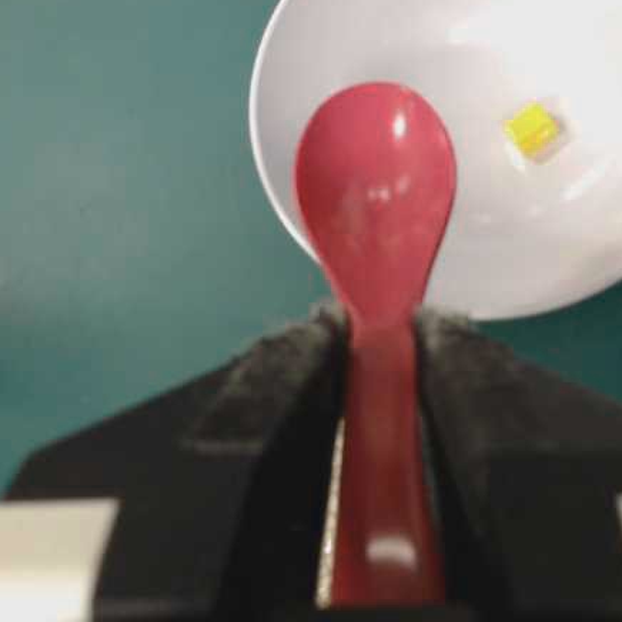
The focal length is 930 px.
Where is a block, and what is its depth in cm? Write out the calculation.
Pixel: (531, 130)
Edge pixels: (518, 114), (547, 147)
Apparent size = √((547 - 518)² + (147 - 114)²) = 44 px
Actual size ≈ 1.6 cm
Distance from the camera = focal length · actual size / apparent size = 930 · 1.6 / 44 = 33.8 cm
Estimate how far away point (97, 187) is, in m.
0.38
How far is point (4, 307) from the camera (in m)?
0.37
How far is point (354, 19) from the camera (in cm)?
32.2
